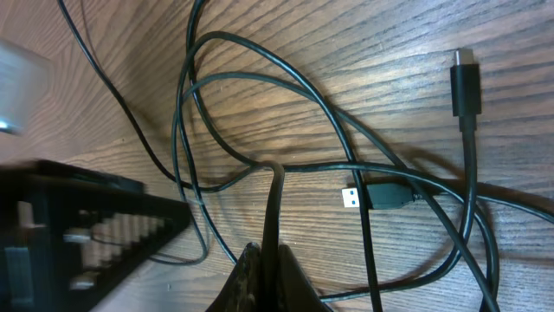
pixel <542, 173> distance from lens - 12.4 cm
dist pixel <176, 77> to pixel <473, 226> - 23.3 cm
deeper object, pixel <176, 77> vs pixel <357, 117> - Pixel <176, 77>
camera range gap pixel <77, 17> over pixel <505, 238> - 15.4 cm
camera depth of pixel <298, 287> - 6.4 cm
